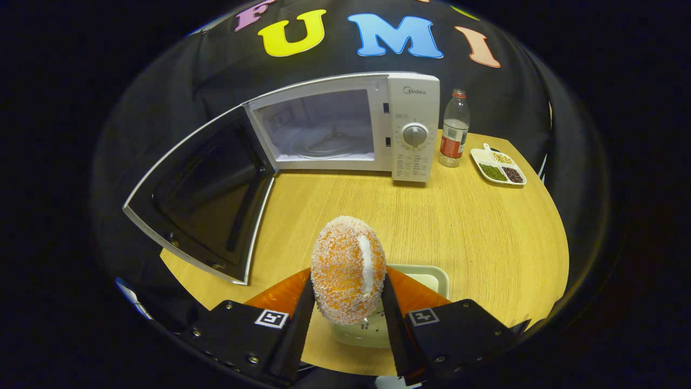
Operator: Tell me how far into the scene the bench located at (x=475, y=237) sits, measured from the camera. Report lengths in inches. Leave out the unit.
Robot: 9.3
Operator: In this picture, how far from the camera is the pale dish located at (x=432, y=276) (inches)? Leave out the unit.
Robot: 8.2
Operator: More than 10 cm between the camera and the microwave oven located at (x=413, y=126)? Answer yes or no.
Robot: yes
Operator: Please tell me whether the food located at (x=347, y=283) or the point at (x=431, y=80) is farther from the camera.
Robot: point at (x=431, y=80)
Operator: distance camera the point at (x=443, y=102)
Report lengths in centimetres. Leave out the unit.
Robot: 48.6
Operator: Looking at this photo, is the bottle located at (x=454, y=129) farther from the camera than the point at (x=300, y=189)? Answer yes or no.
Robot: no
